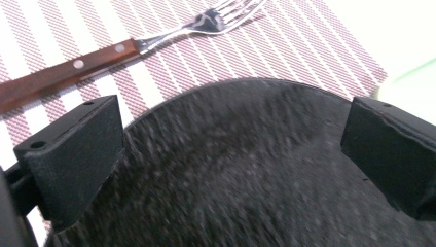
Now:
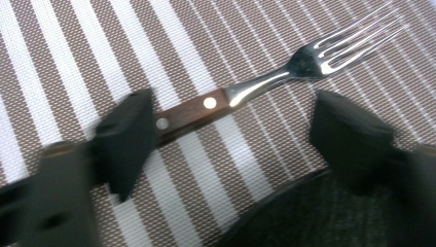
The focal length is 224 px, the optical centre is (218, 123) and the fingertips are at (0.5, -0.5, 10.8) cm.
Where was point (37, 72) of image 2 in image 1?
out of view
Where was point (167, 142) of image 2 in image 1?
[85, 82]
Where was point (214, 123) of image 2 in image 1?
[128, 68]
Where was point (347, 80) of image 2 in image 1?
[241, 35]
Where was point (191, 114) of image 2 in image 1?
[104, 57]
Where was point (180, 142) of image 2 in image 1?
[97, 82]
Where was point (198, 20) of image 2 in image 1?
out of view
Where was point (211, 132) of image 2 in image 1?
[124, 75]
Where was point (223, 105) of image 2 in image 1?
[131, 49]
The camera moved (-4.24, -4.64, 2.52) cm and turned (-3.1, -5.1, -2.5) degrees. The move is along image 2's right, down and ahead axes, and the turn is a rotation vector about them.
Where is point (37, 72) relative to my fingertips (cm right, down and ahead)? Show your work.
In image 1: out of view, so can't triangulate
Estimated depth ~ 12.5 cm
Right of the camera = (x - centre x) * depth / focal length = (37 - 218) * 12.5 / 224 = -10.1 cm
Down from the camera = (y - centre y) * depth / focal length = (72 - 123) * 12.5 / 224 = -2.8 cm
Offset = (right, down, depth) - fingertips = (-10.1, -2.8, 12.5) - (0.5, -0.5, 10.8) = (-10.6, -2.3, 1.7) cm
Between the fingers? no
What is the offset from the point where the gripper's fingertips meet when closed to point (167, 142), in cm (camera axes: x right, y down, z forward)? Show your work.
In image 1: (85, 82)
Lens distortion: small
With the camera's turn undone = (85, 82) rotated by (3.1, 5.1, 2.5) degrees = (111, 66)
Shift in y = 66 - 142 = -76 px
Pixels from centre = 66 - 123 = -57 px
Depth = (focal length * move down - pixels from centre * move ahead) / shift = (224 * (-4.64) - (-57) * 2.52) / (-76) = (-1039.36 - (-143.64)) / (-76) = -895.72 / (-76) = 11.8 cm
Right of the camera = (x - centre x) * depth / focal length = (167 - 218) * 11.8 / 224 = -2.7 cm
Down from the camera = (y - centre y) * depth / focal length = (142 - 123) * 11.8 / 224 = 1.0 cm
Offset = (right, down, depth) - fingertips = (-2.7, 1.0, 11.8) - (0.5, -0.5, 10.8) = (-3.2, 1.5, 1.0) cm
Between the fingers? maybe
